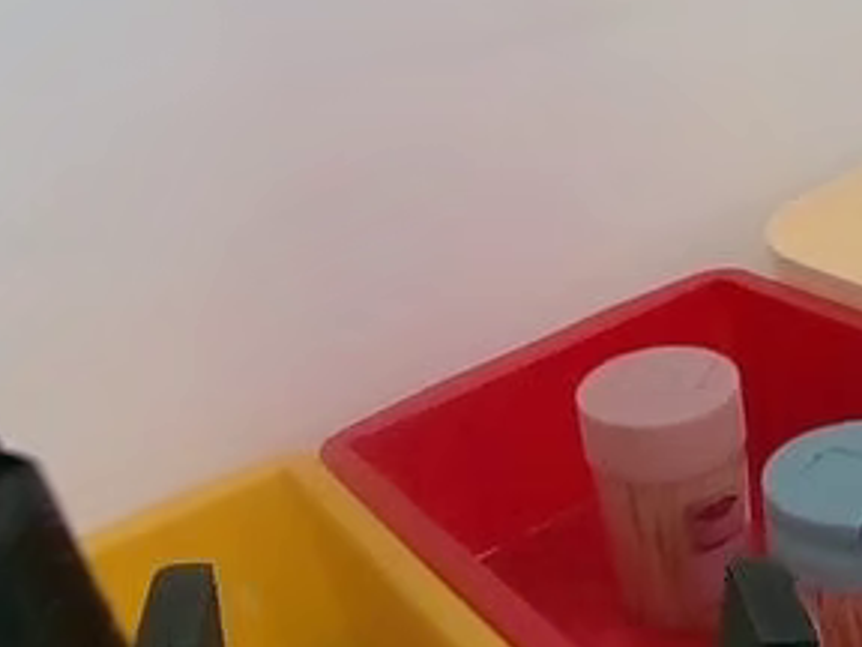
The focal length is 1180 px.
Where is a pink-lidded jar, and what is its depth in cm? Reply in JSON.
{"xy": [662, 486], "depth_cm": 36.8}
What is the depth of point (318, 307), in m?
0.453
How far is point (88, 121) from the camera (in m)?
0.391
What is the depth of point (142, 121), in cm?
39.9
